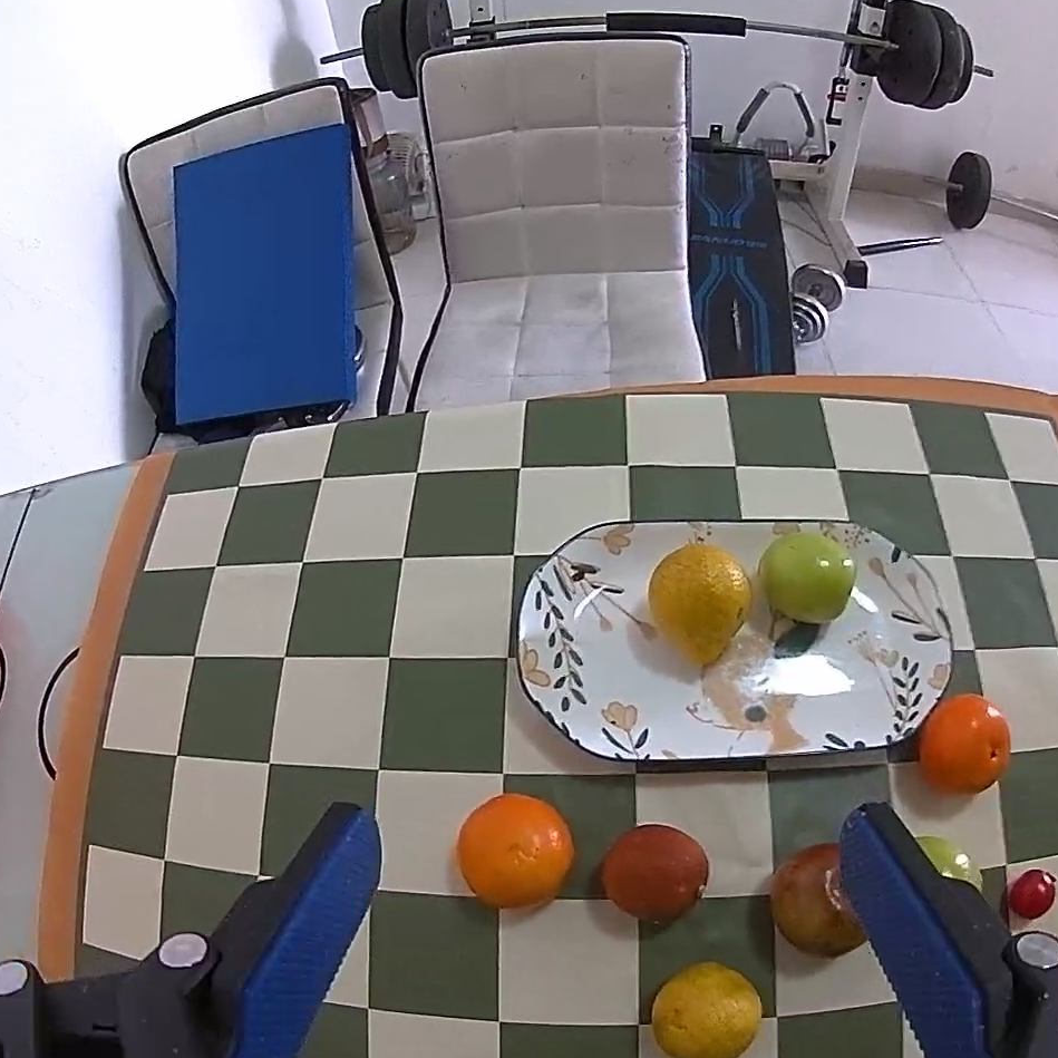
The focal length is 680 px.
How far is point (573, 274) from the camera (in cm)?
103.0
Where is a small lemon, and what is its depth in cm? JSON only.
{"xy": [709, 1008], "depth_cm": 29.9}
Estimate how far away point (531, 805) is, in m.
0.358
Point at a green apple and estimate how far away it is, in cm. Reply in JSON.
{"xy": [808, 571], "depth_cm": 39.3}
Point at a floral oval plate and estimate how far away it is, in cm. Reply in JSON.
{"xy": [857, 681], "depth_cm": 41.1}
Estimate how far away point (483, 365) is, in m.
0.943
